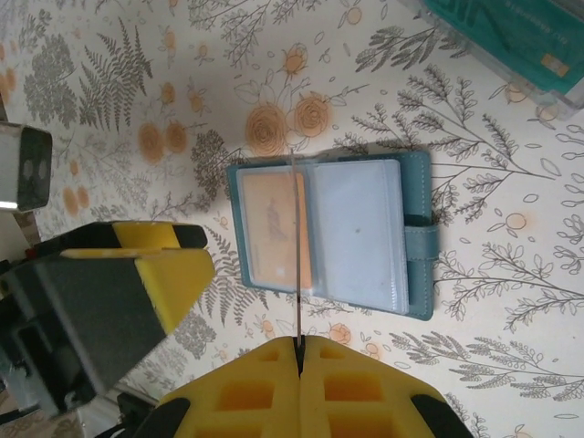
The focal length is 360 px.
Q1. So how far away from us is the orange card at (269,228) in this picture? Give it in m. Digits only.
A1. 0.271

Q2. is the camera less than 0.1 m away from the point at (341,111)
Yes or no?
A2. No

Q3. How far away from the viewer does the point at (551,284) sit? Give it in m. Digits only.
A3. 0.183

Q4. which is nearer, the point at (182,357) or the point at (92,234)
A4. point at (92,234)

